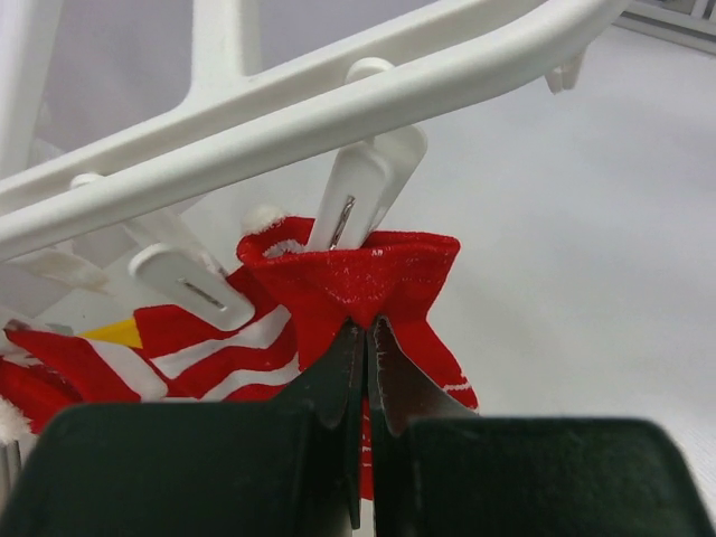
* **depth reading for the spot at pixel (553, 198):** 514 millimeters
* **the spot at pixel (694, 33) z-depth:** 572 millimeters
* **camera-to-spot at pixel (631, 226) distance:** 469 millimeters
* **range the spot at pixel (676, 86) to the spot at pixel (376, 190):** 623 millimeters
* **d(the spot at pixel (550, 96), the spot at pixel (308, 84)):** 598 millimeters
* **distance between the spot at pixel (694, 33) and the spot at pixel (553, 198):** 318 millimeters
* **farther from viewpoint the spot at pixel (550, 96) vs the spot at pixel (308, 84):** the spot at pixel (550, 96)
